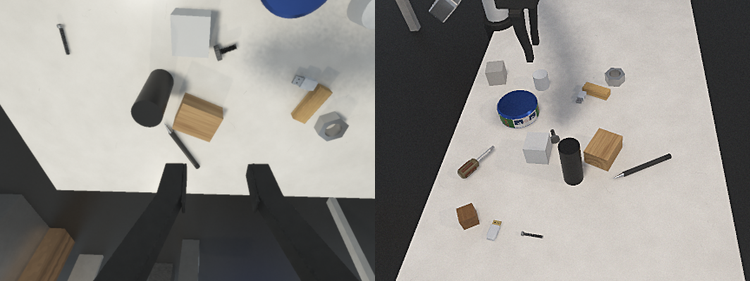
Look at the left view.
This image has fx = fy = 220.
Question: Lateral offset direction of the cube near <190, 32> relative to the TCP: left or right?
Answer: Left.

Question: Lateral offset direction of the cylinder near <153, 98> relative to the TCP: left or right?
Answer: Left.

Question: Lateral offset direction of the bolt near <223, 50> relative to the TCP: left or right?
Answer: Right.

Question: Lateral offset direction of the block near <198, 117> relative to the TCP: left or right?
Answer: Left.

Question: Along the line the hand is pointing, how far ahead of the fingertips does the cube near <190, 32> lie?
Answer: 17.8 centimetres.

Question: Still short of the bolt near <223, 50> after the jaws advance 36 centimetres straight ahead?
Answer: No.

